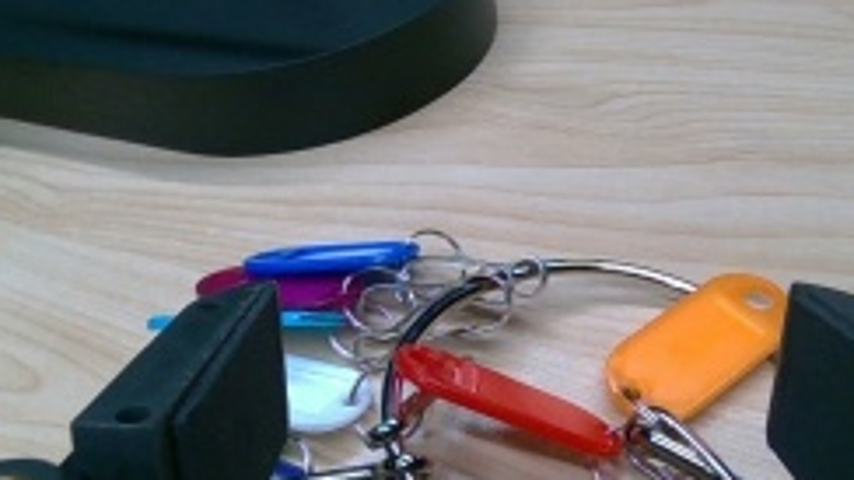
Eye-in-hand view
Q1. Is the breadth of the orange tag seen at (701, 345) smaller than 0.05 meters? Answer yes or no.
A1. Yes

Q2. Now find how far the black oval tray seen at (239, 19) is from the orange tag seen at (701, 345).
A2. 25.2 centimeters

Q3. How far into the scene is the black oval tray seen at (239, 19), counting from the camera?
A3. 32.0 centimeters

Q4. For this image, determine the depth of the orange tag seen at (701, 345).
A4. 16.0 centimeters

